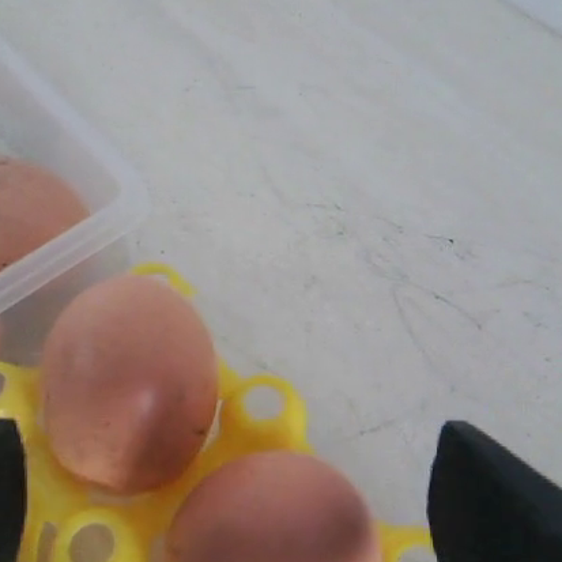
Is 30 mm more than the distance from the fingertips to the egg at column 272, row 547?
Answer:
Yes
